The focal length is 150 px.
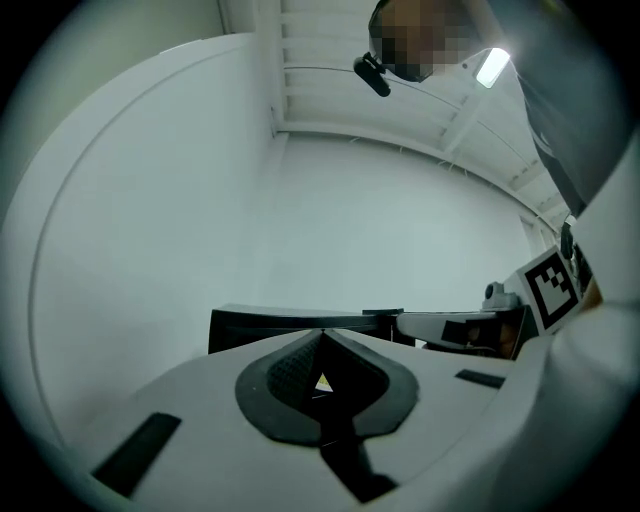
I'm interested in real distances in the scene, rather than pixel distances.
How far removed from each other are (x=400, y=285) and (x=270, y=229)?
1.054 metres

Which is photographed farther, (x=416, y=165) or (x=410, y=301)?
(x=416, y=165)

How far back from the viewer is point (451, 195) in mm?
1395

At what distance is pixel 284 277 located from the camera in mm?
994

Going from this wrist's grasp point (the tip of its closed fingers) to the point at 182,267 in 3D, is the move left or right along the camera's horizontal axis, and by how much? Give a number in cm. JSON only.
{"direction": "left", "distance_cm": 58.2}

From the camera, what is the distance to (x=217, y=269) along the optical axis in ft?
2.417

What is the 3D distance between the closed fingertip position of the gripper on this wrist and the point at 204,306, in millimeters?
796

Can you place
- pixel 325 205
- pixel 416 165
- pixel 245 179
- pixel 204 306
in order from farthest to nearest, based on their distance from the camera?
pixel 416 165, pixel 325 205, pixel 245 179, pixel 204 306

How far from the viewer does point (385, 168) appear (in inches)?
54.63

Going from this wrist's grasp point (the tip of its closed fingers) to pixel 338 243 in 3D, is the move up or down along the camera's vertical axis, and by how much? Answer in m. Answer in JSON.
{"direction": "up", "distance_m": 0.136}

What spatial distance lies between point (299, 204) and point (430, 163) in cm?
178.0

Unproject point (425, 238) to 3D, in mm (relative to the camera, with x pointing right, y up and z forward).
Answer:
(918, 144, 1188)

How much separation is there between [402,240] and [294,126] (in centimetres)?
160.2

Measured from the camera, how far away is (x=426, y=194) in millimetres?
1343

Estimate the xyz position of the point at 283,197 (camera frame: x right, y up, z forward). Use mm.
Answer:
(-314, 471, 1180)

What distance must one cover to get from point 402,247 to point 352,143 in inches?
50.36

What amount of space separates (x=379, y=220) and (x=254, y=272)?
1.032 metres

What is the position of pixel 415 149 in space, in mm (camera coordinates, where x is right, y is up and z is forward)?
(1086, 1224, 1384)

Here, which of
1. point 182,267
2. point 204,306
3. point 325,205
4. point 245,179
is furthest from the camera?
point 325,205

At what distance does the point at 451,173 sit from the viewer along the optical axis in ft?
5.030

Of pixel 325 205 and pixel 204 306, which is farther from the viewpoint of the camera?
pixel 325 205

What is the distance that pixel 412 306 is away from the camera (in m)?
1.016

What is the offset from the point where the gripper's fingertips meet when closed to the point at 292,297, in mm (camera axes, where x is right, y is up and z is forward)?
(-200, -228, 854)

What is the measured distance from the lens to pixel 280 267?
101.1 cm

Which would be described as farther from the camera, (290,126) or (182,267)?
(290,126)

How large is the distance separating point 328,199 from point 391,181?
2.296ft

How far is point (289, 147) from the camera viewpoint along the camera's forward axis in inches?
54.15
